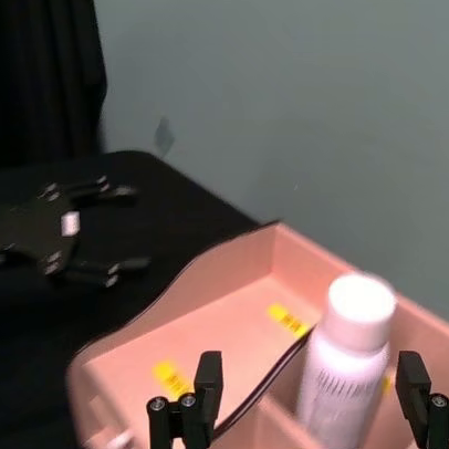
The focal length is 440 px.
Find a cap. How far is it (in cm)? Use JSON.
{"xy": [355, 322], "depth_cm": 20.7}
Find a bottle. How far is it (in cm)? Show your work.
Location: (348, 344)
Edge pixels: (307, 351), (384, 372)
Size in pixels = √((384 - 307)² + (372 - 351)²) = 80 px
Actual size ≈ 4.1 cm
Depth = focal length · actual size / size in pixels = 440 · 4.1 / 80 = 22.5 cm
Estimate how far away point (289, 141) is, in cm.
57.7
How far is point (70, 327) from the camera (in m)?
0.427
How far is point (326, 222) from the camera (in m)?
0.570
